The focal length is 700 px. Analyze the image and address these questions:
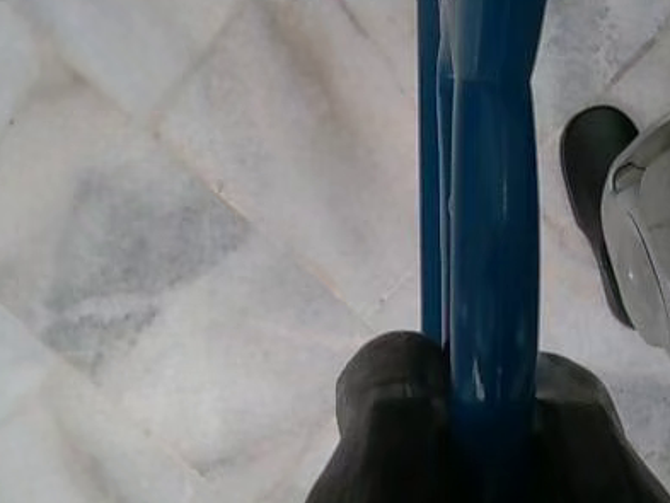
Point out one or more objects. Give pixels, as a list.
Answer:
- blue hanger (490, 149)

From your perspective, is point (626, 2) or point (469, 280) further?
point (626, 2)

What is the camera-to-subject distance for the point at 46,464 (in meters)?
0.788

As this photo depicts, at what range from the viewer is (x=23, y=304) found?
75.9 cm

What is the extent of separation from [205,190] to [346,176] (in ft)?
0.456

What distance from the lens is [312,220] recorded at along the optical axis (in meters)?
0.657

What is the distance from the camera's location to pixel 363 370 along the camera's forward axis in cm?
8.1

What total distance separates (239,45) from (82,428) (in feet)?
1.434

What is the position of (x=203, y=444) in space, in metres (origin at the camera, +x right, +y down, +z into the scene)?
(-0.136, 0.203, 0.733)

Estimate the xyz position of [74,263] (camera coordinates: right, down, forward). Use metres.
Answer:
(-0.262, 0.014, 0.733)

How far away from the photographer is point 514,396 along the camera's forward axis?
6.7 cm

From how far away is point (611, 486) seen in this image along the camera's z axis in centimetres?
6.1

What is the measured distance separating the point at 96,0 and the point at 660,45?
1.633 feet

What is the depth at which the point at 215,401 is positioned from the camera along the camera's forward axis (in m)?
0.720

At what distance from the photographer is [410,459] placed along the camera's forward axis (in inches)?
2.60

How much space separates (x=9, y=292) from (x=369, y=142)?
1.367 feet

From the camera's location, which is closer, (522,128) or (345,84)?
(522,128)

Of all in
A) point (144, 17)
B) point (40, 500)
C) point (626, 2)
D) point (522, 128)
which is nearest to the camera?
point (522, 128)
